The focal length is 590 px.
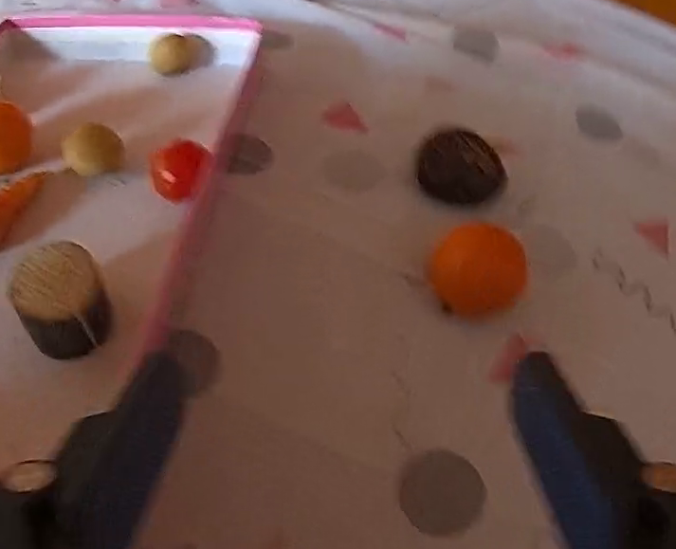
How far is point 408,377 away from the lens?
215 mm

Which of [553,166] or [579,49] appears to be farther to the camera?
[579,49]

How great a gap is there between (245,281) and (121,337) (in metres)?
0.056

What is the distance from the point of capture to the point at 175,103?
1.002 feet

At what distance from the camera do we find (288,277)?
0.787 ft

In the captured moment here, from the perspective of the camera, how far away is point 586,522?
0.075m

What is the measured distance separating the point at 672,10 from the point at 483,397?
0.386 m

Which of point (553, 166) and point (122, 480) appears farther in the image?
point (553, 166)

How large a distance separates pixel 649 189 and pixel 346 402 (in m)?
0.220

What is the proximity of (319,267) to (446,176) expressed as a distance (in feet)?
0.245

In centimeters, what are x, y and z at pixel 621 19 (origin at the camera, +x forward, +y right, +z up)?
(39.8, 23.2, 20.1)

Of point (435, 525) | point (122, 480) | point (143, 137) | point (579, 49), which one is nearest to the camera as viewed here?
point (122, 480)

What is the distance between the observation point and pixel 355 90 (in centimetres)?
33.1

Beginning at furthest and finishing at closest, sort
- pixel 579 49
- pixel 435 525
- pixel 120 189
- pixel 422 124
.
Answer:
pixel 579 49 > pixel 422 124 > pixel 120 189 > pixel 435 525

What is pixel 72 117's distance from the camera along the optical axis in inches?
11.55

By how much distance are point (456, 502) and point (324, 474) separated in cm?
4.5

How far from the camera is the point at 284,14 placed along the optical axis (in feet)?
1.211

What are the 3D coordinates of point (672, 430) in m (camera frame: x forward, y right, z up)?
(0.204, 0.135, -0.067)

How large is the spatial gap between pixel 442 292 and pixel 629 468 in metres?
0.155

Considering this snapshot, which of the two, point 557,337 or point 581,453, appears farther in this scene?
point 557,337

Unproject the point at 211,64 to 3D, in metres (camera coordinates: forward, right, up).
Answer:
(0.331, -0.077, 0.126)

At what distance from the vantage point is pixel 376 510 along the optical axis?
179 mm

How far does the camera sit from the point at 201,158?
0.793 feet
